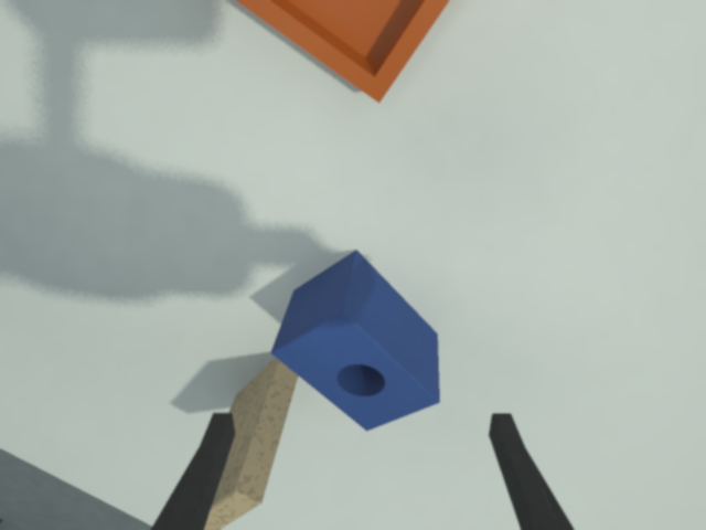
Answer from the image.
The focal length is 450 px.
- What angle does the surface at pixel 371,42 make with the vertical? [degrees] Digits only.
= 90
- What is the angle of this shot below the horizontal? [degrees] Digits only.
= 53
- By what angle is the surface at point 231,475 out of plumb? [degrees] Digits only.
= 0
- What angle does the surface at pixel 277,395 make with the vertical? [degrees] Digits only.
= 0
